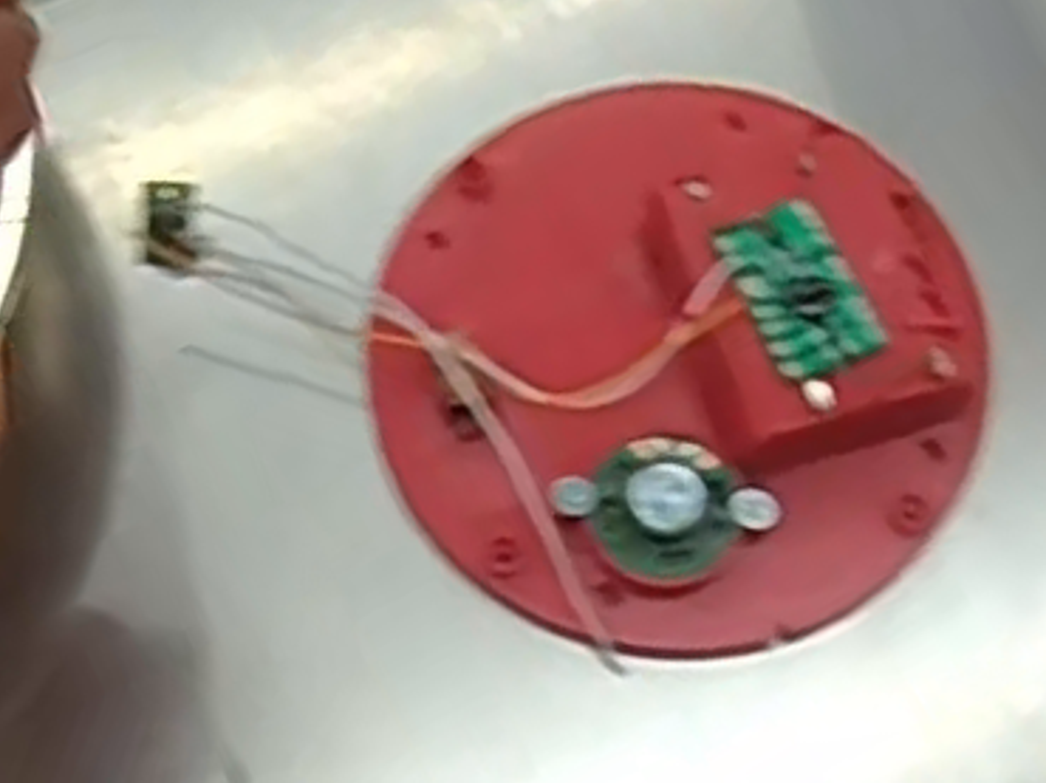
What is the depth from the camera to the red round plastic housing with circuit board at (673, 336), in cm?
33.9
